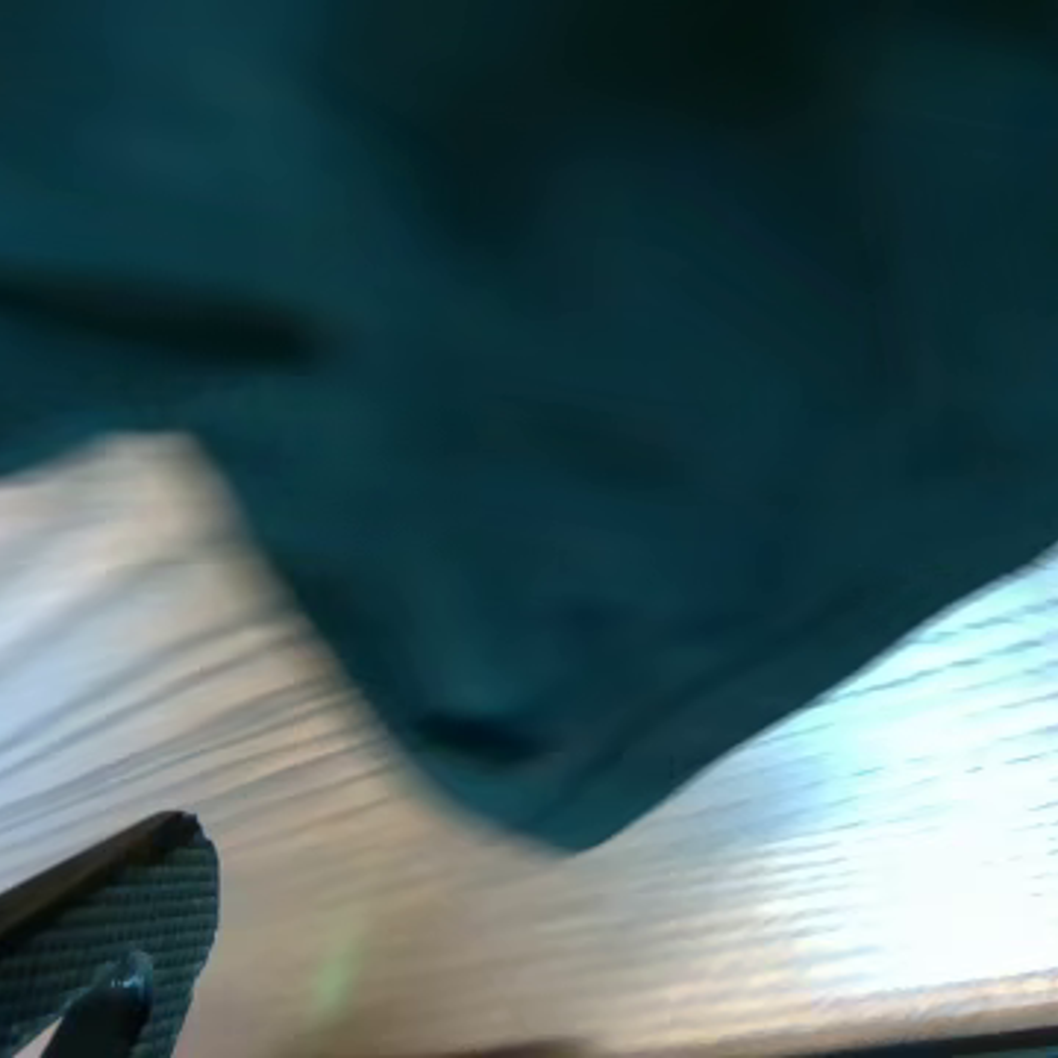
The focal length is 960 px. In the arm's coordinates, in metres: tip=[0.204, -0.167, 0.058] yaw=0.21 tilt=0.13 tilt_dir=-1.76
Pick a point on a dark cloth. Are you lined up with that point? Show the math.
Dark cloth: at (665, 318)
Going straight down, the gripper lands at: (691, 509)
Gap right in the picture ≈ -0.005 m
Gap up in the picture ≈ 0.032 m
Picture right, in the arm's axes = (cos(yaw), sin(yaw)) = (cos(0.21), sin(0.21)) = (0.978, 0.208)
Picture up, in the arm's axes = (-sin(yaw), cos(yaw)) = (-0.208, 0.978)
Move = gap right × picture right + gap up × picture up = -0.005 × (0.978, 0.208) + 0.032 × (-0.208, 0.978) = (-0.012, 0.030) m
Goal = tip + move = (0.204, -0.167) + (-0.012, 0.030) = (0.192, -0.137) m
Distance to move = √((-0.012)² + 0.030²) = 0.032 m
Lined up (within 0.02 m)? 0.032 ≥ 0.02, so no
